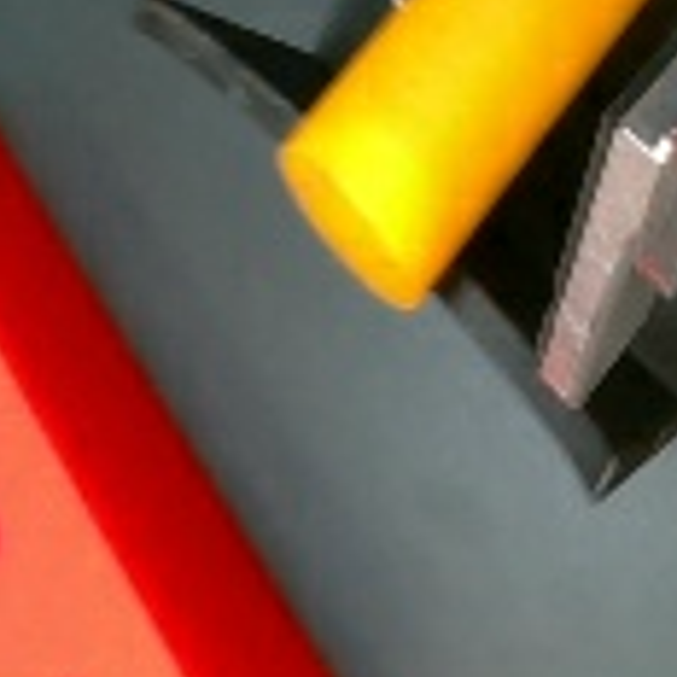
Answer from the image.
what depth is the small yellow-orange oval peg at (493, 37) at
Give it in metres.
0.165
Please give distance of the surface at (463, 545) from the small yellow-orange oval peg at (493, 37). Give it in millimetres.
110
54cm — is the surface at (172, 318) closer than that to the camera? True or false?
True
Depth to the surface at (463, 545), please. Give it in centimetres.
23.9
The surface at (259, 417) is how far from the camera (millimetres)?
270
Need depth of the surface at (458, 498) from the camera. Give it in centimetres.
24.0
